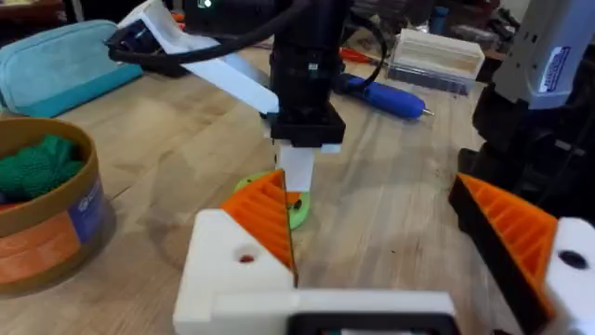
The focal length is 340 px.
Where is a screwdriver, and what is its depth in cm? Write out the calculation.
Location: (393, 100)
Edges: (381, 109), (389, 86)
Span in the image = sqrt((389 - 381)^2 + (109 - 86)^2) = 24 px
Actual span ≈ 4.4 cm
Distance = focal length * actual span / span in the image = 340 * 4.4 / 24 = 62.3 cm
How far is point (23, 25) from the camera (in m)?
0.775
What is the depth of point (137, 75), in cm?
62.2
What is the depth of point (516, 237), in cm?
12.3
